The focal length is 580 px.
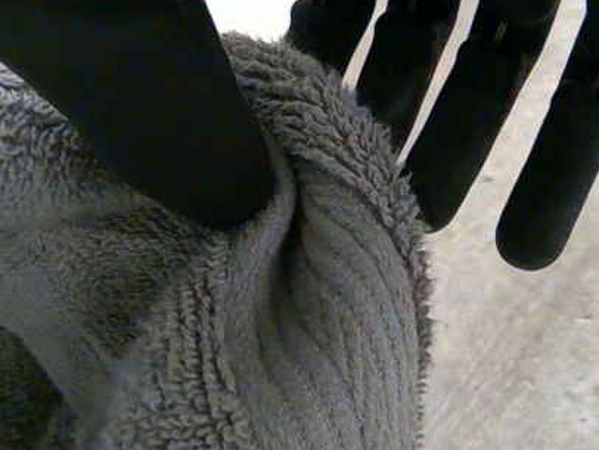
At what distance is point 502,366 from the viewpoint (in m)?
0.641

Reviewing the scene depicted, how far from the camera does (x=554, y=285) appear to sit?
631 mm

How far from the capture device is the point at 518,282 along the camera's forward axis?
65.6cm

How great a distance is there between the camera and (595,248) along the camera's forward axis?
24.26 inches

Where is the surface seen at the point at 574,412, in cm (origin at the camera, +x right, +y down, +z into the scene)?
(29.1, 19.9, 58.5)

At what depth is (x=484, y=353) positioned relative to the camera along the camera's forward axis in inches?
25.89

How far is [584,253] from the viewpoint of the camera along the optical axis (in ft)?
2.038

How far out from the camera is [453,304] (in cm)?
69.5

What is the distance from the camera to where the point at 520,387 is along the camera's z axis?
0.624 m

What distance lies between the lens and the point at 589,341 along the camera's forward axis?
1.950ft
